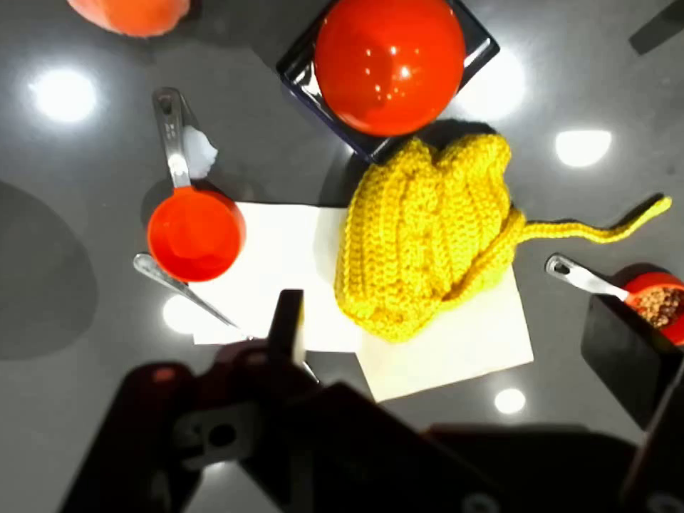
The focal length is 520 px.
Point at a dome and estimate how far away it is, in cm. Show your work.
Location: (388, 68)
Edges: (315, 68), (463, 68)
Span in pixels = 463 - 315 = 148 px
Physical span ≈ 8.6 cm
Depth = focal length × physical span / span in pixels = 520 × 8.6 / 148 = 30.2 cm
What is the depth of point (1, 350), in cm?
50.4
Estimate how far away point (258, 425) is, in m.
0.11
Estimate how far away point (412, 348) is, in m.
0.51
